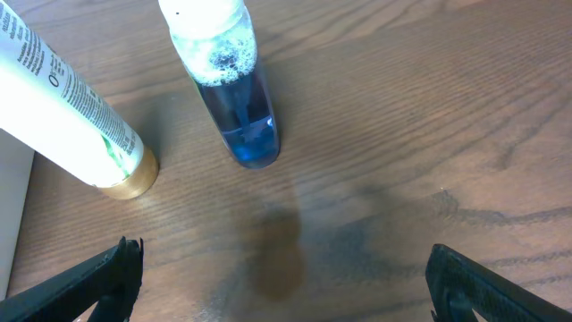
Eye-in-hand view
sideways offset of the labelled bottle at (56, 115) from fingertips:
left: 4.8 in
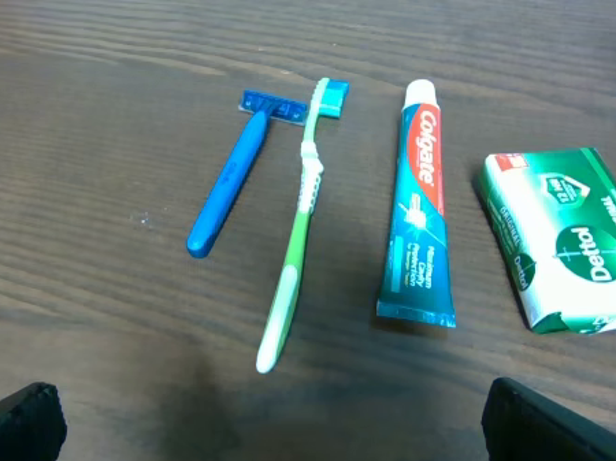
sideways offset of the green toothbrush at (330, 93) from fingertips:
right: 1.6 in
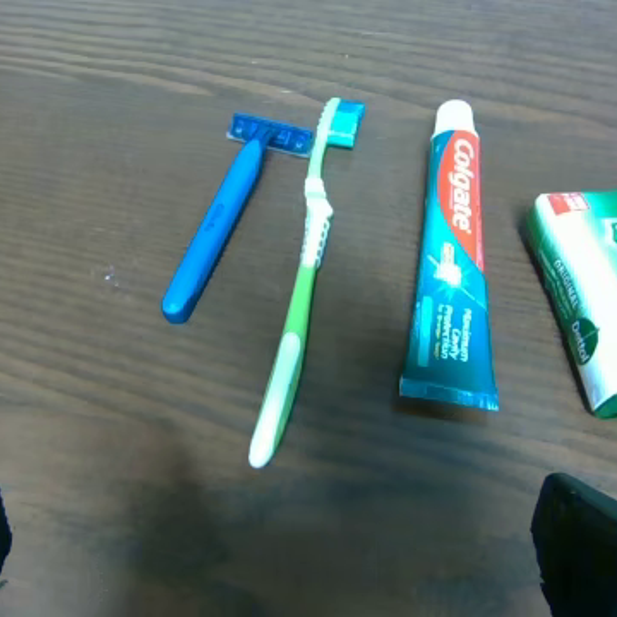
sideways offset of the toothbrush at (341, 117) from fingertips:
right: 1.6 in
